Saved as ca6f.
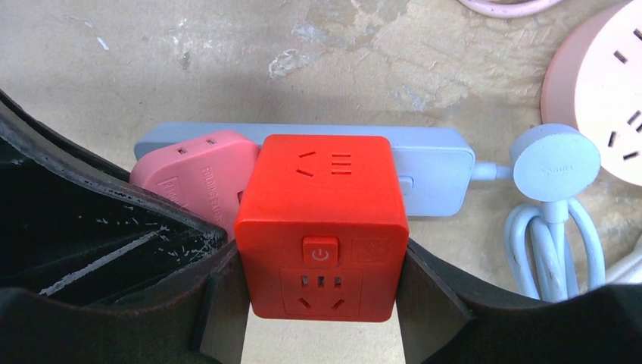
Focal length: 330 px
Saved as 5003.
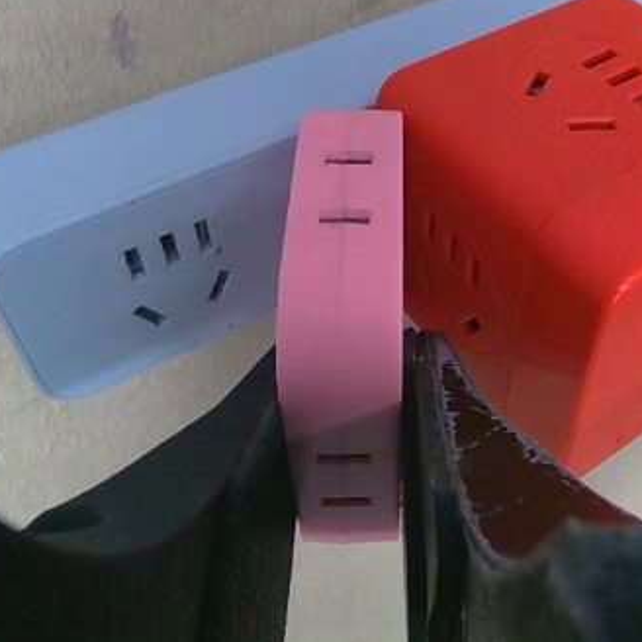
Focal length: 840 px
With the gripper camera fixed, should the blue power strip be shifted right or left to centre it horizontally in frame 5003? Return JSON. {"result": "right"}
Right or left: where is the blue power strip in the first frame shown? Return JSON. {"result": "right"}
